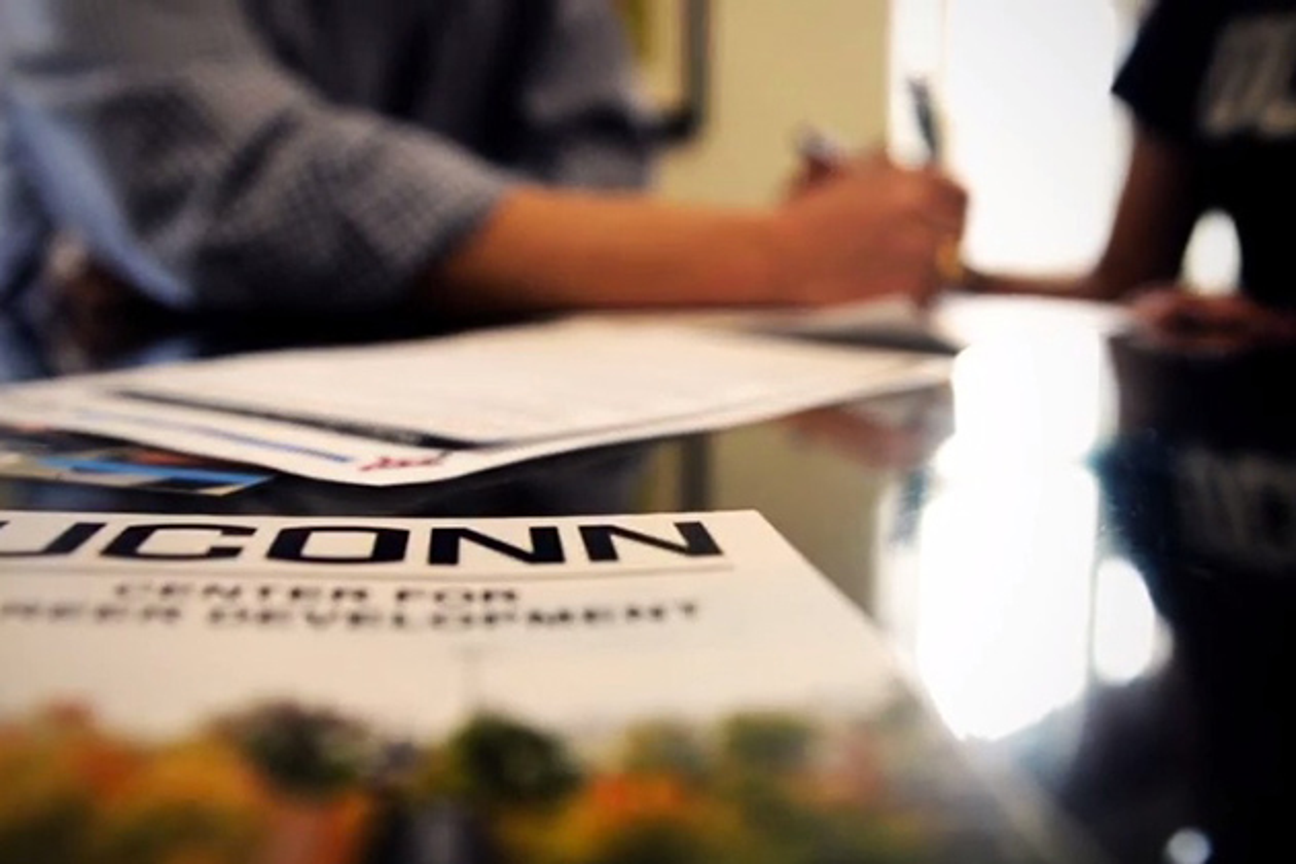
The spot at pixel column 161, row 142 vs the pen near column 937, row 161: is the first one farther from the camera? (Y/N)
N
Quick one: depth of the spot at pixel column 472, row 712? No need to be exact. Write numbers in words.
forty-four centimetres
Quick one: depth of the spot at pixel column 443, row 272? No need to be exact. Write numbers in words.
eighty-five centimetres
Work out how far the pen near column 937, row 161 is from the spot at pixel column 161, row 142. No need to be exact. Write numbers in words.
forty-five centimetres
